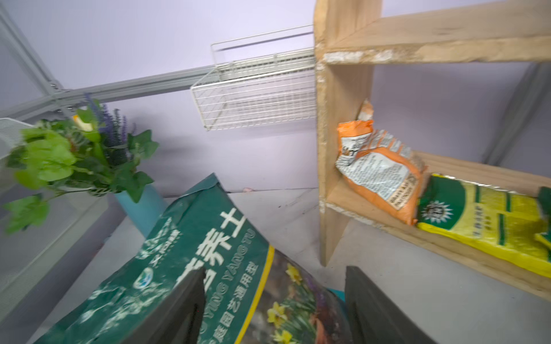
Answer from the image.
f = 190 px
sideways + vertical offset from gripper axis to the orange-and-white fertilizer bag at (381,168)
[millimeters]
right by 162 and down by 42
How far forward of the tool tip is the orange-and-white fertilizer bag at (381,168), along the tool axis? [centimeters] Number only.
19.9
